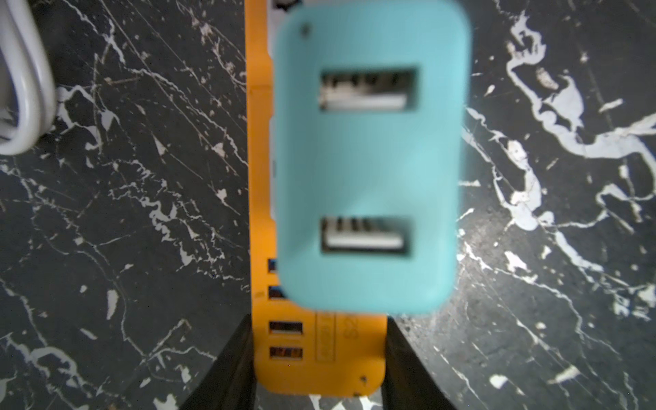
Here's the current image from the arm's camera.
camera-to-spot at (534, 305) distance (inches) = 4.0
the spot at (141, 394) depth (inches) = 4.3
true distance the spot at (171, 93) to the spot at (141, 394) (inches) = 5.3
